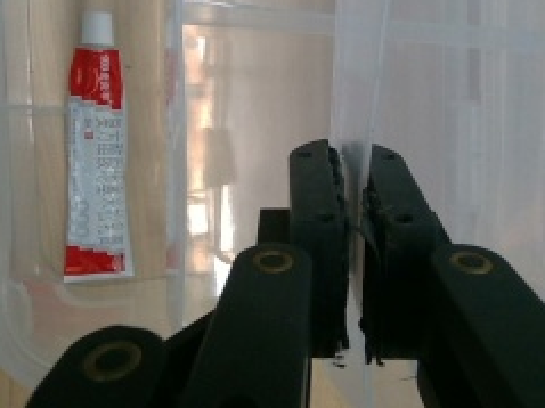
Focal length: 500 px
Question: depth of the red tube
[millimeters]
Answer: 244mm

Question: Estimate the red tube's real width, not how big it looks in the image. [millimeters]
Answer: 28mm

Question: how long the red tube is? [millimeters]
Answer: 134mm

